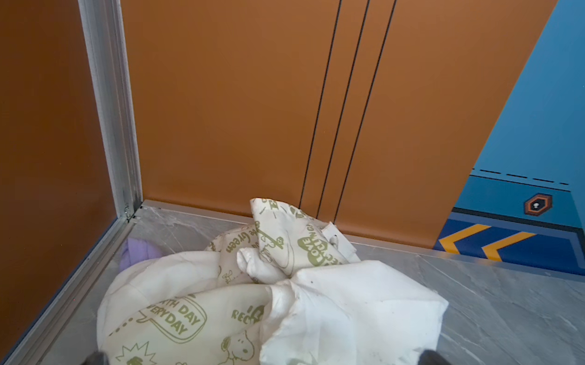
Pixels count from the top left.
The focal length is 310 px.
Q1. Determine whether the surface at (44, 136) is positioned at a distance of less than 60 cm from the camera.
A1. yes

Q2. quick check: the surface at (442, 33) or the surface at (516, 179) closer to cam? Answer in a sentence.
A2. Of the surface at (442, 33) and the surface at (516, 179), the one in front from the camera's view is the surface at (442, 33).

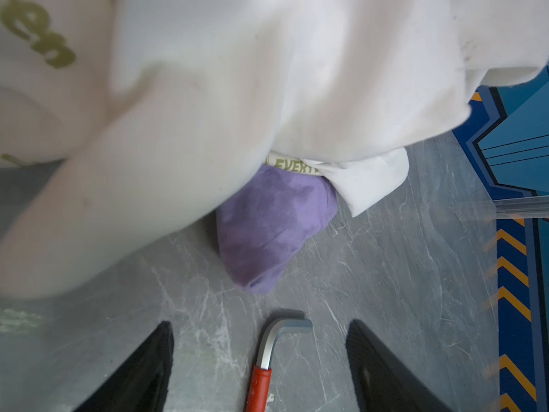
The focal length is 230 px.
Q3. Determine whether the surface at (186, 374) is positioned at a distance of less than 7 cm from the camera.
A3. no

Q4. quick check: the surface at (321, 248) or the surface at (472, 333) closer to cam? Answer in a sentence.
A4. Of the surface at (321, 248) and the surface at (472, 333), the one in front from the camera's view is the surface at (321, 248).

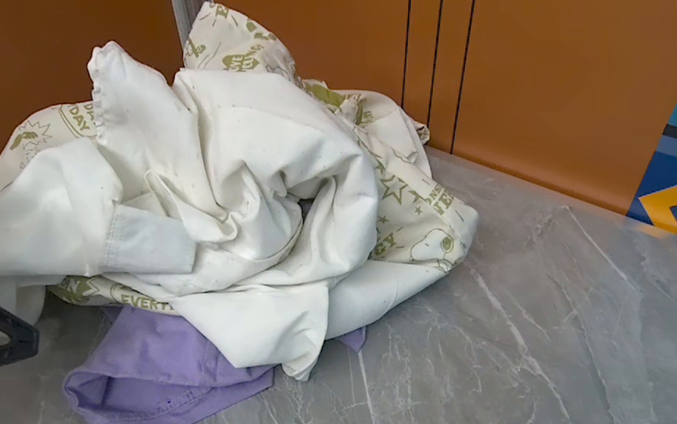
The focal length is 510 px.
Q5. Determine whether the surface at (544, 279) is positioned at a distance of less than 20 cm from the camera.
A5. no

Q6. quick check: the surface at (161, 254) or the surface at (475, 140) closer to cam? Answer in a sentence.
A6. Of the surface at (161, 254) and the surface at (475, 140), the one in front from the camera's view is the surface at (161, 254).

